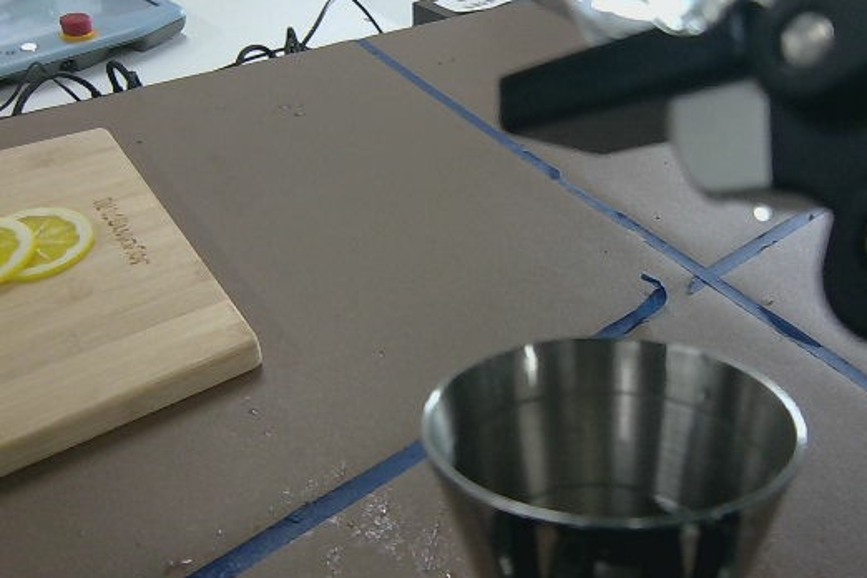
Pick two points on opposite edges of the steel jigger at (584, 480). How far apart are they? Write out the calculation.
Physical size ≈ 6.9 cm
Endpoints: (442, 480), (789, 480)
Size in pixels = 789 - 442 = 347 px
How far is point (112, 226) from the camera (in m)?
0.417
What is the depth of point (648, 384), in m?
0.202
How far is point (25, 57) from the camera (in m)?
0.758
